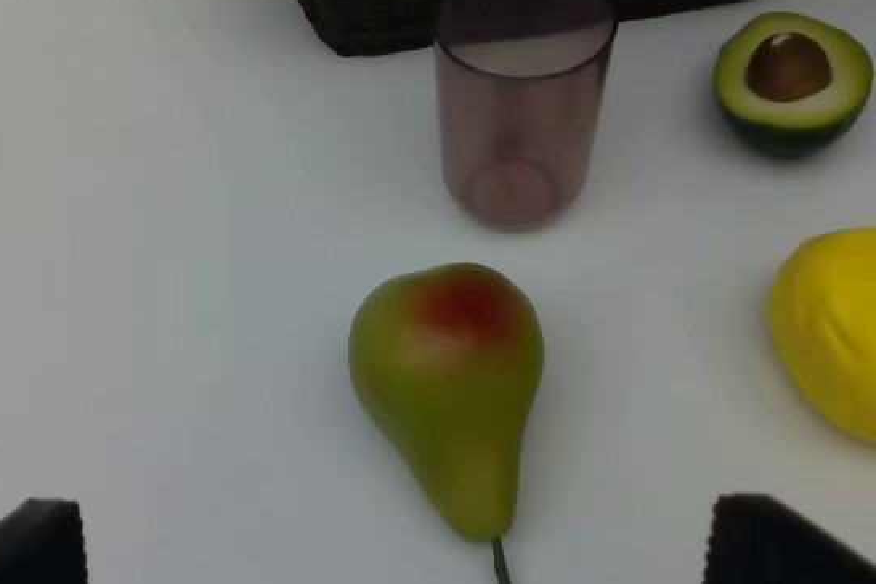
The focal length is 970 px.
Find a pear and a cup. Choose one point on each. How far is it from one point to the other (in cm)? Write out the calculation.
Pear: at (446, 384), depth ≈ 33.3 cm
Cup: at (522, 93), depth ≈ 35.4 cm
Offset across the image ≈ 10.8 cm
Depth offset = 35.4 − 33.3 = 2.1 cm
Straight-line distance = √(offset across the image² + depth offset²) = √(10.8² + 2.1²) = 11.0 cm
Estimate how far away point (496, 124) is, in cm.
37.1
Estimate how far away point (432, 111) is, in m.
0.484
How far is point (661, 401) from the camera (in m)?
0.383
